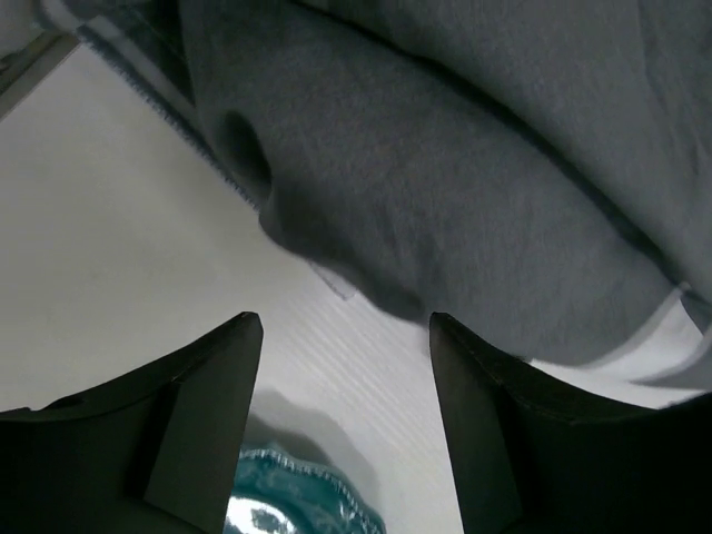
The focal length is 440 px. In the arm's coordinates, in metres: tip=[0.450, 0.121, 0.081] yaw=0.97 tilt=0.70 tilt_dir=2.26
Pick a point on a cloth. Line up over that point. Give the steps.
Cloth: pixel (491, 161)
Going straight down, the gripper lands at: (317, 281)
Offset right in the image ≈ 0.052 m
Offset up in the image ≈ 0.053 m
Image right, in the arm's axes = (cos(yaw), sin(yaw)) = (cos(0.97), sin(0.97)) = (0.565, 0.825)
Image up, in the arm's axes = (-sin(yaw), cos(yaw)) = (-0.825, 0.565)
Move = offset right * image right + offset up * image up = 0.052 * (0.565, 0.825) + 0.053 * (-0.825, 0.565) = (-0.014, 0.073) m
Target = tip + move = (0.450, 0.121) + (-0.014, 0.073) = (0.436, 0.194) m
Distance to move = sqrt((-0.014)^2 + 0.073^2) = 0.074 m
Lined up already (within 0.02 m)? 0.074 >= 0.02, so no
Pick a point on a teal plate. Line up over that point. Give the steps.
Teal plate: pixel (285, 494)
Going straight down, the gripper lands at: (317, 281)
Offset right in the image ≈ -0.020 m
Offset up in the image ≈ -0.108 m
Image right, in the arm's axes = (cos(yaw), sin(yaw)) = (cos(0.97), sin(0.97)) = (0.565, 0.825)
Image up, in the arm's axes = (-sin(yaw), cos(yaw)) = (-0.825, 0.565)
Move = offset right * image right + offset up * image up = -0.020 * (0.565, 0.825) + (-0.108) * (-0.825, 0.565) = (0.078, -0.078) m
Target = tip + move = (0.450, 0.121) + (0.078, -0.078) = (0.528, 0.043) m
Distance to move = sqrt(0.078^2 + (-0.078)^2) = 0.110 m
Lined up already (within 0.02 m)? 0.110 >= 0.02, so no
